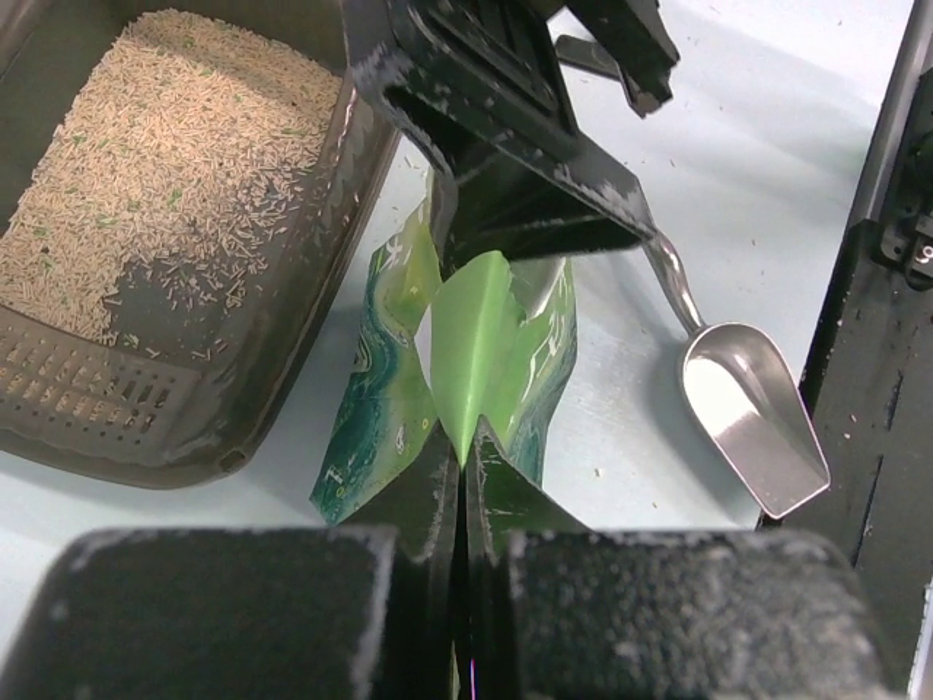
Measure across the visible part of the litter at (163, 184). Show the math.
Actual size: about 16.6 cm
Edge pixels: (56, 127), (255, 233)
Size in the image = sqrt((255 - 56)^2 + (233 - 127)^2) = 225 px
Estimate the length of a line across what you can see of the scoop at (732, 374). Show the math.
Actual size: about 21.4 cm
Edge pixels: (663, 235), (798, 506)
Size in the image = sqrt((798 - 663)^2 + (506 - 235)^2) = 303 px
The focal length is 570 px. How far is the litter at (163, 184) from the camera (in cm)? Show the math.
Depth = focal length * actual size / size in the image = 570 * 16.6 / 225 = 42.1 cm
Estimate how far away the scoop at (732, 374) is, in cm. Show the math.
Depth = focal length * actual size / size in the image = 570 * 21.4 / 303 = 40.3 cm
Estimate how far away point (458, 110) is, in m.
0.109
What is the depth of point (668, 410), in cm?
43.1
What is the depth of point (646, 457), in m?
0.423
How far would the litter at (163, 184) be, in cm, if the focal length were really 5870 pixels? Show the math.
Depth = focal length * actual size / size in the image = 5870 * 16.6 / 225 = 433.1 cm
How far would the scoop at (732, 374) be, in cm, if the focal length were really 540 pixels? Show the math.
Depth = focal length * actual size / size in the image = 540 * 21.4 / 303 = 38.1 cm
